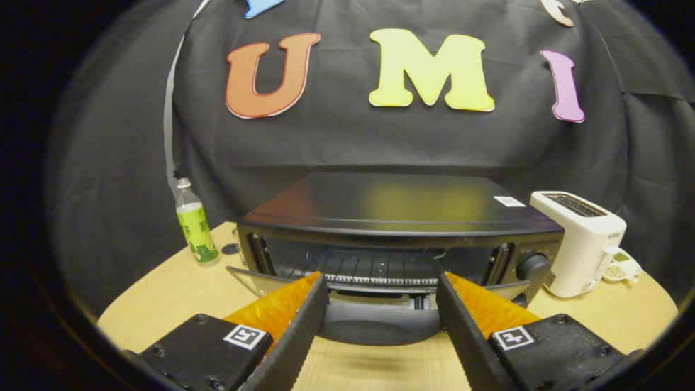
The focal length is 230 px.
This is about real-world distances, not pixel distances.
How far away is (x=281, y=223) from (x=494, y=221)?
0.609ft

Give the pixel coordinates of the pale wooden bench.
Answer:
(379, 386)

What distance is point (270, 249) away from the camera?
22.7 cm

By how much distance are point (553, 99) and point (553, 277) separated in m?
0.594

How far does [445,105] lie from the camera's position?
1.670 feet

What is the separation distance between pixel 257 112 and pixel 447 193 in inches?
22.18

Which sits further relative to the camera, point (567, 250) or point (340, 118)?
point (340, 118)

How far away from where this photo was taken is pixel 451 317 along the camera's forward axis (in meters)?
0.100

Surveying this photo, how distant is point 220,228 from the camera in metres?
0.597

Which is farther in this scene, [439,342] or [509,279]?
[439,342]

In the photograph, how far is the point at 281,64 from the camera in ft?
1.823

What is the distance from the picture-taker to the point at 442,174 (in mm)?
532

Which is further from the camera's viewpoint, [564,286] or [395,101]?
[395,101]

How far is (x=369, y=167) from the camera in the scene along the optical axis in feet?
1.828

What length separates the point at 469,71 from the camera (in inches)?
19.09

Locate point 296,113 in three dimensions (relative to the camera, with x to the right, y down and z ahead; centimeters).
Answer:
(-14.0, -24.5, 56.8)

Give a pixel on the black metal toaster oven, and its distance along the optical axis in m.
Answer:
[401,230], 0.173 m

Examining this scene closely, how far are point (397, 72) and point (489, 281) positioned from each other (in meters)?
0.580

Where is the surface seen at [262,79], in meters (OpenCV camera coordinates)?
(-0.265, -0.380, 0.568)
